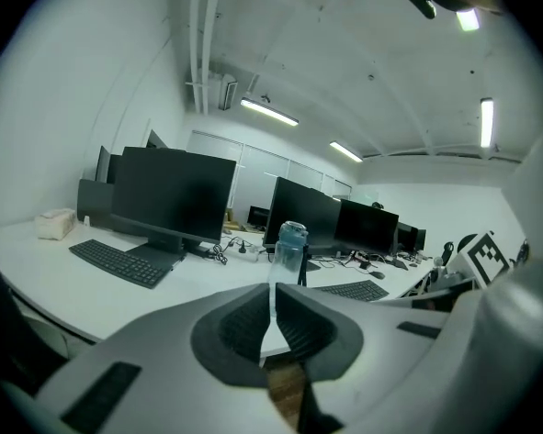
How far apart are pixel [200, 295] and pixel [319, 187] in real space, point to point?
3.87 meters
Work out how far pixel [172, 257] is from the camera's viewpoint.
0.48 meters
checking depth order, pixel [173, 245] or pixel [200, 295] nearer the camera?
pixel [200, 295]
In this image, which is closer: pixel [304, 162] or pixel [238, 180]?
pixel [238, 180]
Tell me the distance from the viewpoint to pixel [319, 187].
3.73 meters
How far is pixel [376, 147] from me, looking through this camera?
3.24 meters
